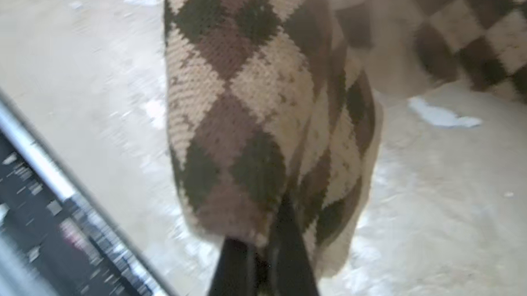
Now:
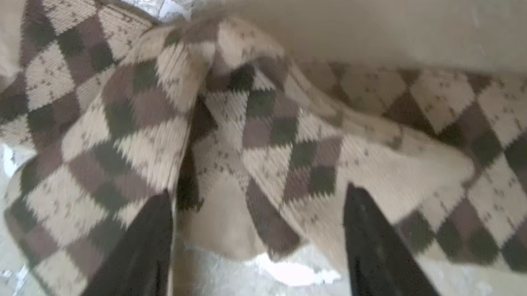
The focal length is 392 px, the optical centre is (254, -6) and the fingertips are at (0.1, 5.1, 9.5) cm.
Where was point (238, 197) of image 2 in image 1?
[403, 44]
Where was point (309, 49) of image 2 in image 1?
out of view
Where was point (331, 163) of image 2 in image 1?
[484, 29]
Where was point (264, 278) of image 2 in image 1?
[413, 116]
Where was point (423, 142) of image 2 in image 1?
out of view
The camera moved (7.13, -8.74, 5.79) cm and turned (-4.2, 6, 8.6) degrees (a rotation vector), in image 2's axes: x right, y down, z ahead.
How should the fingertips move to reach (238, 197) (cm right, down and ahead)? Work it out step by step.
Same point in image 1: (403, 44)
Lens distortion: small
With the camera's turn undone = (403, 44) rotated by (4.2, -6, -8.6) degrees = (361, -5)
Parallax in y = -5 - 197 = -202 px
Pixels from centre = -5 - (-6) = 1 px
Depth = (focal length * move down - pixels from centre * move ahead) / parallax = (392 * (-8.74) - 1 * 5.79) / (-202) = (-3426.08 - 5.79) / (-202) = -3431.87 / (-202) = 17.0 cm
Right of the camera ~ -0.7 cm
Down from the camera ~ 8.2 cm
From the fingertips = (right, down, depth) - fingertips = (-0.7, 8.2, 17.0) - (0.1, 5.1, 9.5) = (-0.8, 3.1, 7.5) cm
Is that point where the fingertips would close? no
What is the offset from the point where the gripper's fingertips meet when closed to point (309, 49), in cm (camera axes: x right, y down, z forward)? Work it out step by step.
Same point in image 1: out of view, so can't triangulate
Depth ~ 18.0 cm
Right of the camera = (x - centre x) * depth / focal length = (309 - 254) * 18.0 / 392 = 2.5 cm
Down from the camera = (y - centre y) * depth / focal length = (49 - (-6)) * 18.0 / 392 = 2.5 cm
From the fingertips = (right, down, depth) - fingertips = (2.5, 2.5, 18.0) - (0.1, 5.1, 9.5) = (2.4, -2.6, 8.5) cm
Is that point where the fingertips would close? no
